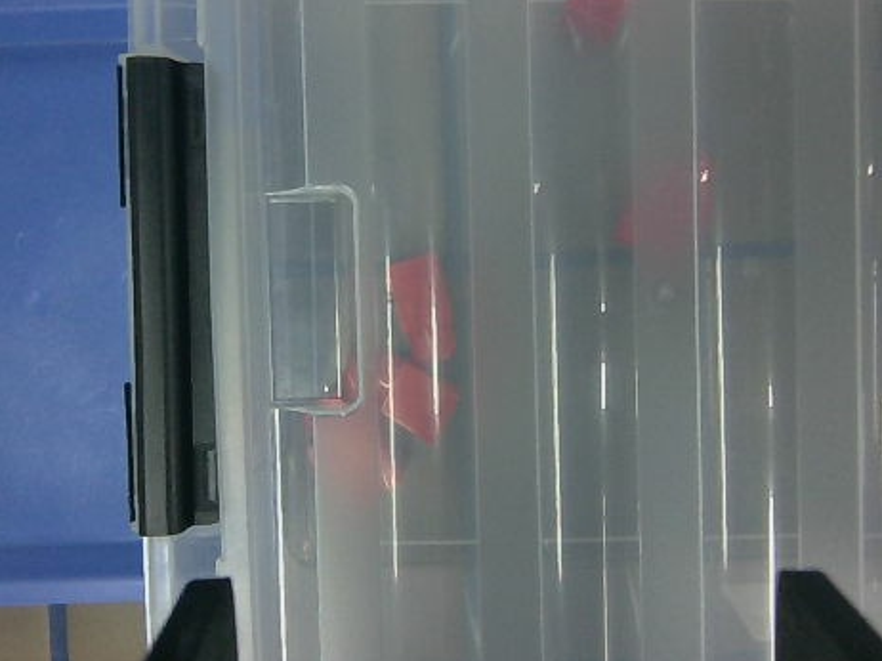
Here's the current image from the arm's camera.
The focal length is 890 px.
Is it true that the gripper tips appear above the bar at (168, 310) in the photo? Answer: no
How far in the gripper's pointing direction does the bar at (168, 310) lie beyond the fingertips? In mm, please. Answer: 161 millimeters
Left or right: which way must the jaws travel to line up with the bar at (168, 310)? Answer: left
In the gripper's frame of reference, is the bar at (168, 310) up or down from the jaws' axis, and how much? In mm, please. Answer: up: 27 millimeters
